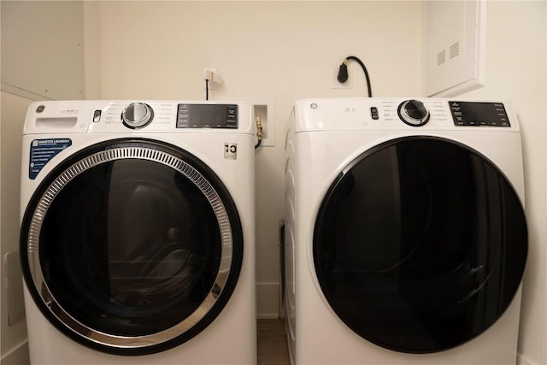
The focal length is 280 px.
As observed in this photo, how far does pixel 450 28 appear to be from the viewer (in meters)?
1.07

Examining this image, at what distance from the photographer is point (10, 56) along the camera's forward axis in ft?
2.79

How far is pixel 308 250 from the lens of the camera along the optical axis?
2.34 ft

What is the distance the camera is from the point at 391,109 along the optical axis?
0.74 m

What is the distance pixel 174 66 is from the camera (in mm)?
1271

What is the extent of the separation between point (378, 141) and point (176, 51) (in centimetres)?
103

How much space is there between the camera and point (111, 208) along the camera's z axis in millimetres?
745

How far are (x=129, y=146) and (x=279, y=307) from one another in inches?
37.9

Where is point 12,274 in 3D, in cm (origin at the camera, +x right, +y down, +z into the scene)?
(-79, 28, 84)

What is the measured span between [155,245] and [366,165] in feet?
1.97

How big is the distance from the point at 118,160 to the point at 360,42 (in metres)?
1.15

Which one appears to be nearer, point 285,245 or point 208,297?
point 208,297

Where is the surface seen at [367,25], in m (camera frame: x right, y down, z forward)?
(0.44, -0.73, 1.29)

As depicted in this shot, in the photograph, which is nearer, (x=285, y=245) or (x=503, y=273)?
(x=503, y=273)

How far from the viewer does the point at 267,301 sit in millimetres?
1284

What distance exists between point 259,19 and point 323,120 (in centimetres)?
83

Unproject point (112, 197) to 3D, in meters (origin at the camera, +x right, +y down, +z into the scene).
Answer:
(-0.43, 0.04, 0.74)

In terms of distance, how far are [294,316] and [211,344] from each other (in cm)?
25

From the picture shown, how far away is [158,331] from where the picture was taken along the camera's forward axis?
0.73m

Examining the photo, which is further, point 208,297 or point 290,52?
point 290,52

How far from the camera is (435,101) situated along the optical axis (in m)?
0.77
